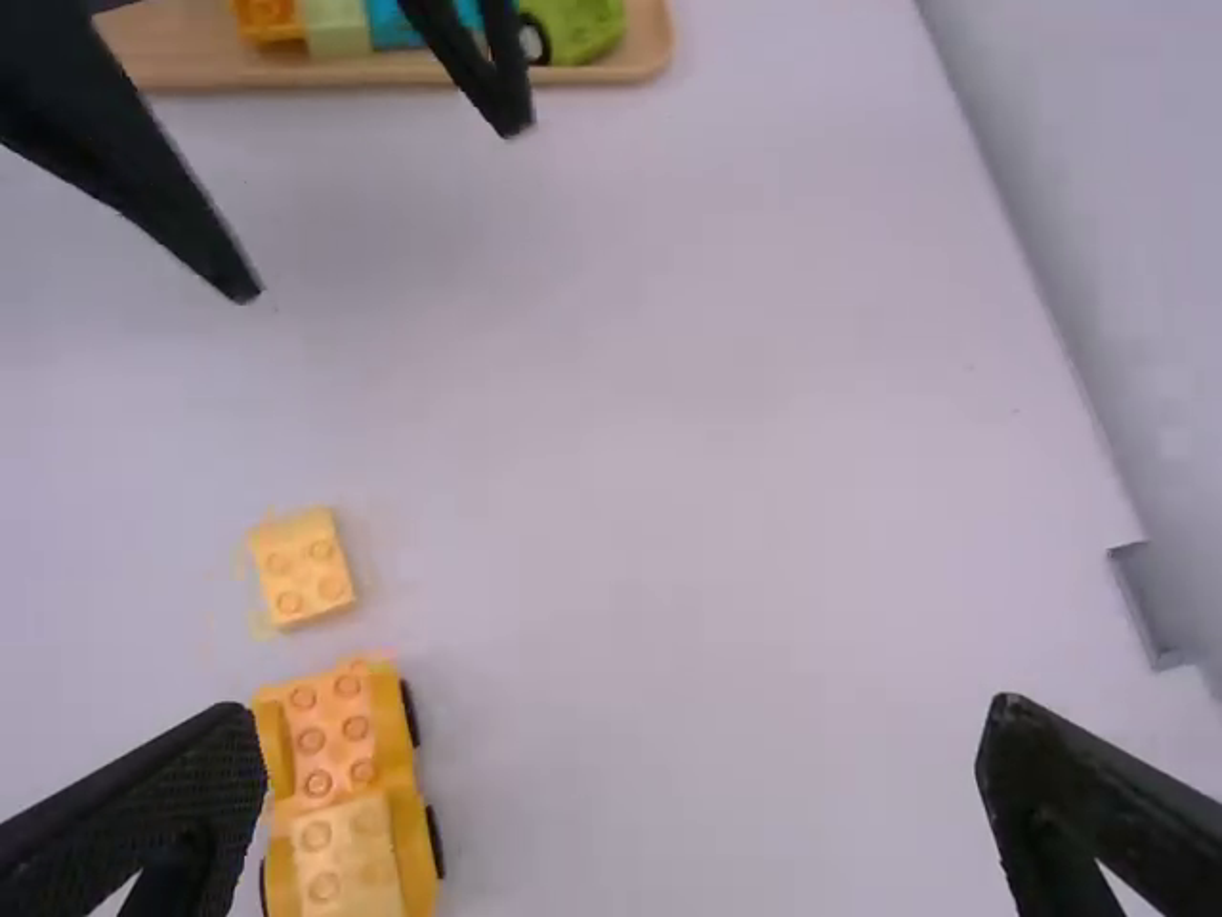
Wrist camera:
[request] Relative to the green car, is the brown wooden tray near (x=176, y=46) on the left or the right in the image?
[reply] Left
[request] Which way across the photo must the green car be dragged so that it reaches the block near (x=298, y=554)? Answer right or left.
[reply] Left
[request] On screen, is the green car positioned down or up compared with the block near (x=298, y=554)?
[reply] Up
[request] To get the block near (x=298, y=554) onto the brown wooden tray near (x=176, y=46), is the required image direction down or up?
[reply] Up
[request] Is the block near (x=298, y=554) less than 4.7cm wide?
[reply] Yes
